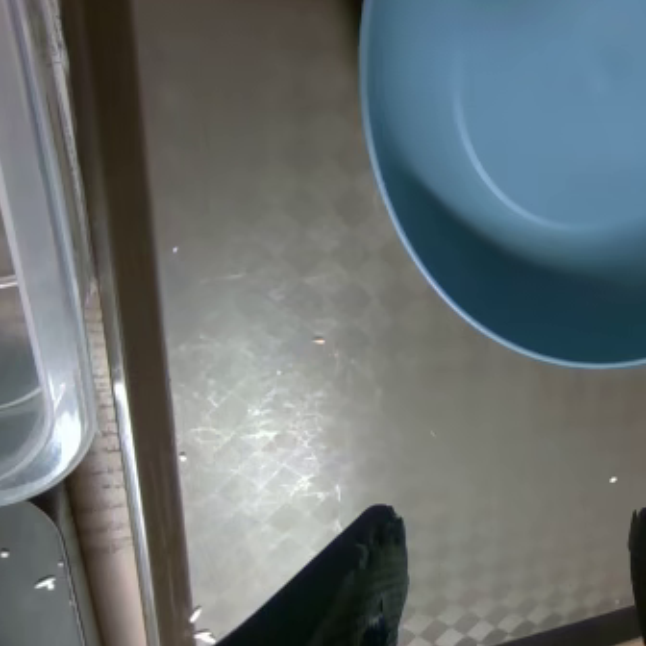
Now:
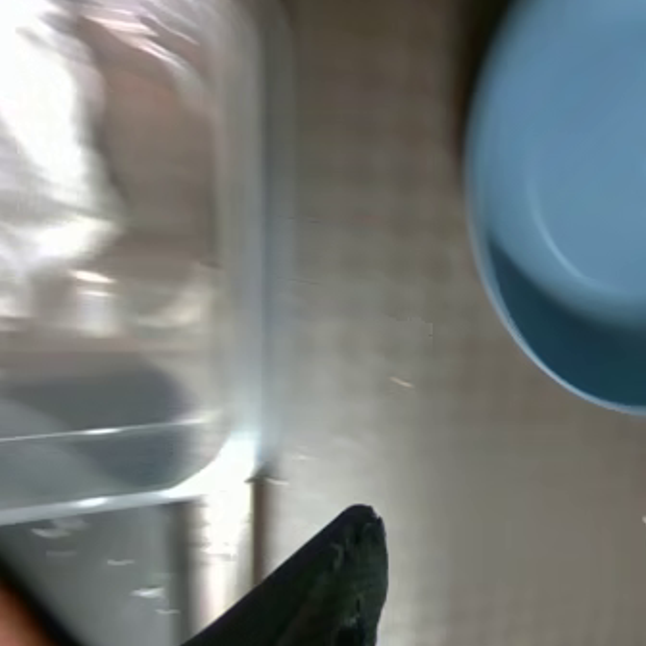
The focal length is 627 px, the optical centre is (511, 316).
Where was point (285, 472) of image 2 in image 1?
[186, 448]
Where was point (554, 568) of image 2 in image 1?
[512, 531]
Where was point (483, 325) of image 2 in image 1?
[411, 272]
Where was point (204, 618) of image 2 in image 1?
[117, 605]
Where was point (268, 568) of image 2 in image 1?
[184, 549]
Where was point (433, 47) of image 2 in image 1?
out of view
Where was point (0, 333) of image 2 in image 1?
out of view
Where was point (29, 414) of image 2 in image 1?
out of view
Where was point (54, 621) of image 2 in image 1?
out of view
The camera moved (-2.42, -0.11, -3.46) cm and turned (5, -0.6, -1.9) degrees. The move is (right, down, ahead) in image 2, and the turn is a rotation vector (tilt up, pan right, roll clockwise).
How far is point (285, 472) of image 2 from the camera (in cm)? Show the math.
In image 1: (186, 448)
Lens distortion: small
With the camera's turn undone = (186, 448) rotated by (-5, 0.6, 1.9) degrees = (182, 494)
Parallax in x = 182 - 285 = -103 px
Pixels from centre = 182 - 511 = -329 px
Depth = (focal length · move right - pixels from centre · move ahead) / parallax = (627 · (-2.42) - (-329) · (-3.46)) / (-103) = (-1517.34 - 1138.34) / (-103) = -2655.68 / (-103) = 25.8 cm
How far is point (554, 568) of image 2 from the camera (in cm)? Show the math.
In image 1: (512, 531)
Lens distortion: small
With the camera's turn undone = (512, 531) rotated by (-5, 0.6, 1.9) degrees = (510, 594)
Parallax in x = 510 - 554 = -44 px
Pixels from centre = 510 - 511 = -1 px
Depth = (focal length · move right - pixels from centre · move ahead) / parallax = (627 · (-2.42) - (-1) · (-3.46)) / (-44) = (-1517.34 - 3.46) / (-44) = -1520.8 / (-44) = 34.6 cm
